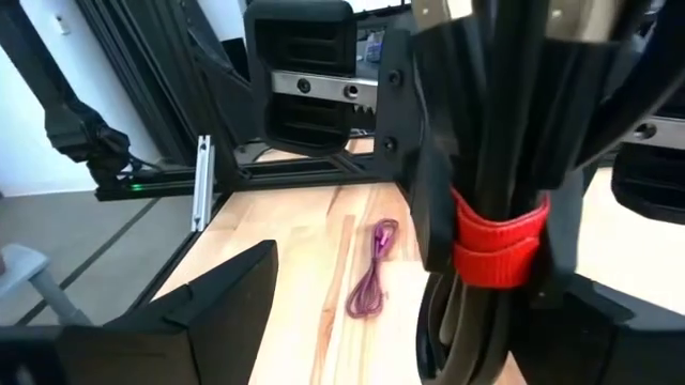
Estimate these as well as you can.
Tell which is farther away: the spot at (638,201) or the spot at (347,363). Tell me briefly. The spot at (347,363) is deeper.
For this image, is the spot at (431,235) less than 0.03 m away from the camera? No.
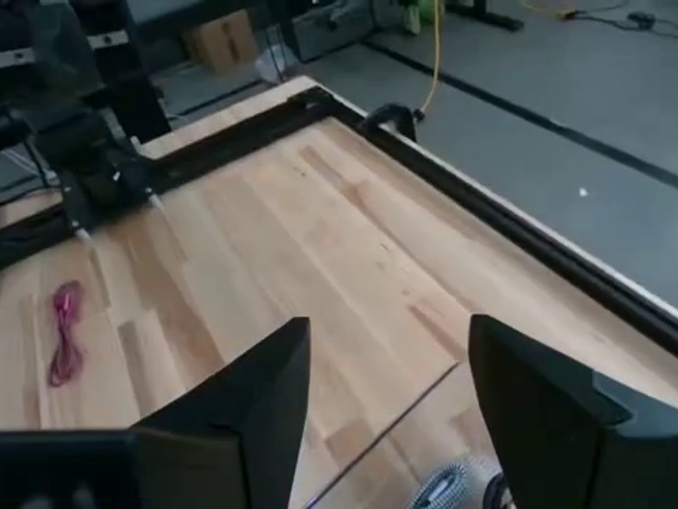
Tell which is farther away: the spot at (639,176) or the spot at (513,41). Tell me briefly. The spot at (513,41) is deeper.
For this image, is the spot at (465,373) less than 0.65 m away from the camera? Yes.
